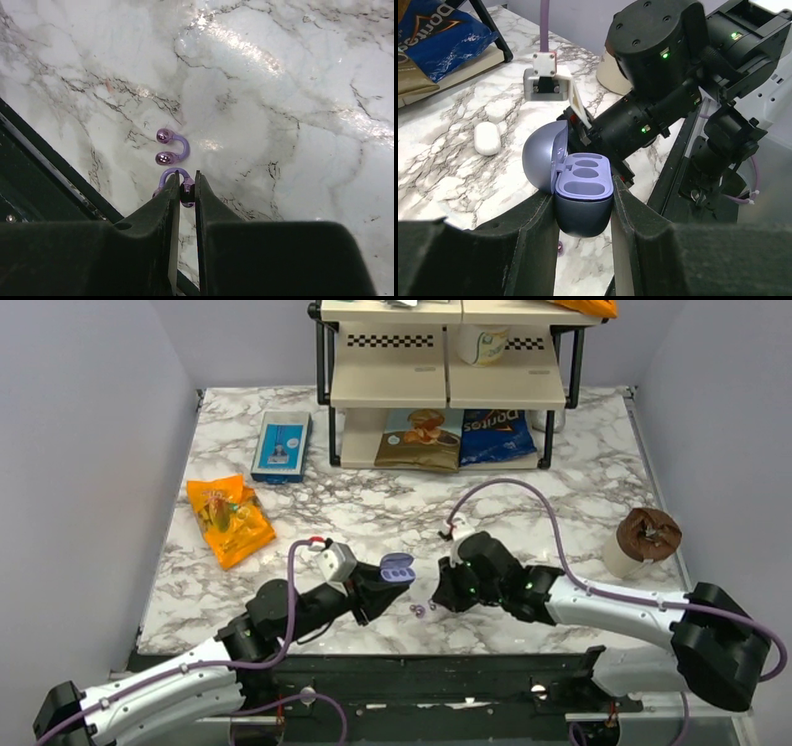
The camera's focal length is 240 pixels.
**Question:** I need to know if point (x=582, y=133) is closer than 40 centimetres to the camera.
**Answer:** yep

**Question:** I need to know if the charging case at (x=582, y=185) is closer than 5 centimetres to the camera.
**Answer:** nope

**Question:** I need to know if point (x=517, y=101) is closer than 24 centimetres to the camera.
**Answer:** nope

**Question:** I need to know if point (x=622, y=56) is closer than 9 centimetres to the camera.
**Answer:** nope

